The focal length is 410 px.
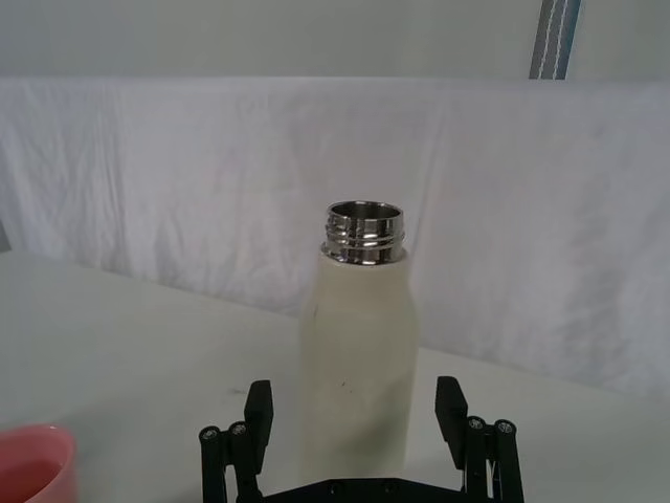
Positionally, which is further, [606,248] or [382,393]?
[606,248]

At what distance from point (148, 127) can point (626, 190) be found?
65.2 cm

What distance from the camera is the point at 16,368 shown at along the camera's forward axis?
44.6 cm

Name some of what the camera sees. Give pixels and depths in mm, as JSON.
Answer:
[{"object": "cup lid", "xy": [31, 461], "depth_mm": 255}, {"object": "thermos", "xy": [361, 347], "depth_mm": 202}]

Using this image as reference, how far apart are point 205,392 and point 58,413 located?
133 millimetres

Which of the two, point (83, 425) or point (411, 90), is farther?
point (411, 90)

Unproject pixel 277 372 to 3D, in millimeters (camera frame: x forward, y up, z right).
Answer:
(453, -126, -66)

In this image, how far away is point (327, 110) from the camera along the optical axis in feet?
1.720

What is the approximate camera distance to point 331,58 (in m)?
0.721

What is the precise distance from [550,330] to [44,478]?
51.7 centimetres

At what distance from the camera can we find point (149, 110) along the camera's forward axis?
24.85 inches

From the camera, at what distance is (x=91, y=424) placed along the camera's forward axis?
0.371 m

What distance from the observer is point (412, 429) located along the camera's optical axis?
0.384 metres

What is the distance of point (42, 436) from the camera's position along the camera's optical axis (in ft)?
0.827

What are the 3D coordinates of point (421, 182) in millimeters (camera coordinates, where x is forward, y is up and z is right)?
(505, 92, 102)

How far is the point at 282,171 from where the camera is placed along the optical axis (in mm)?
575

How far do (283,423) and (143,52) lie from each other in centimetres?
81.6

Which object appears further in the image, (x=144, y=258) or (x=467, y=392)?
(x=144, y=258)
